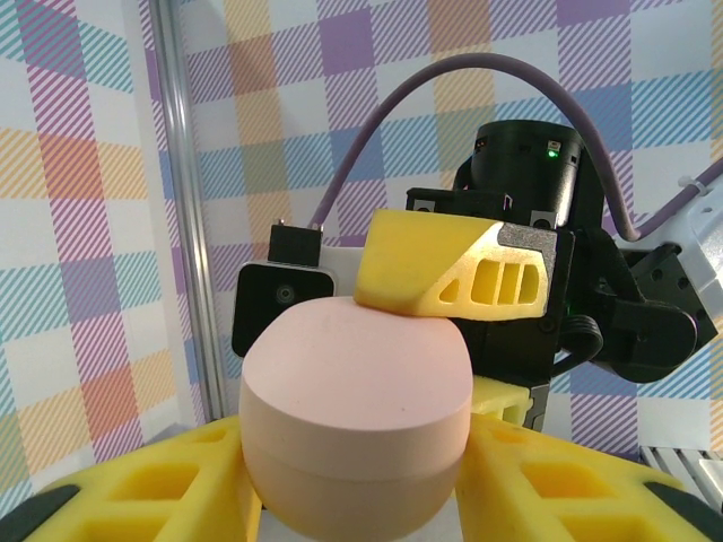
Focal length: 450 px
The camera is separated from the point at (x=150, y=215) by 77.0 cm.
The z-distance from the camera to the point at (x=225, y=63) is 78.3 cm.
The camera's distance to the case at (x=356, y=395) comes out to 6.7 cm.
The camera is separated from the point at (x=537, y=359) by 15.0 cm.
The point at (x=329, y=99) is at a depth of 73.0 cm.
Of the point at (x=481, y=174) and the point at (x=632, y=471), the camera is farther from the point at (x=481, y=174).
